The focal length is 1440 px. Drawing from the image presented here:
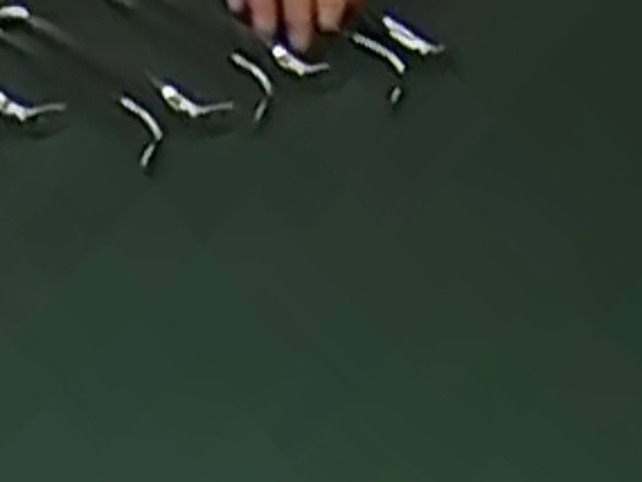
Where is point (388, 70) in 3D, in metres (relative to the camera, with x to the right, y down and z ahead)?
(0.039, -0.099, 0.848)

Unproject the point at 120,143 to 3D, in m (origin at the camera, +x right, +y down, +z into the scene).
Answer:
(-0.107, -0.053, 0.769)

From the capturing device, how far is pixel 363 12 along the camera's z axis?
86.8cm

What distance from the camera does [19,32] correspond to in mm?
839

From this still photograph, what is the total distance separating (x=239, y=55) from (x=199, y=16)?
50 mm

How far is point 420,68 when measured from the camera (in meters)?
0.863

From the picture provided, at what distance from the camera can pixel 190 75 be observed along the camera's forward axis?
821mm

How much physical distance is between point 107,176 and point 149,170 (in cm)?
2.4

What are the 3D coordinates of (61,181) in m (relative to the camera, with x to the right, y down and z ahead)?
(-0.135, -0.031, 0.747)

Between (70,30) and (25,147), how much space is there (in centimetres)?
12.4

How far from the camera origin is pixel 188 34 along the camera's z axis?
0.857 m

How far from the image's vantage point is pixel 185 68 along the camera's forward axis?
2.718 feet

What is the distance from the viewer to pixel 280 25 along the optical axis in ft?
2.812

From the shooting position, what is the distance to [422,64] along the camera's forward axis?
86.8cm
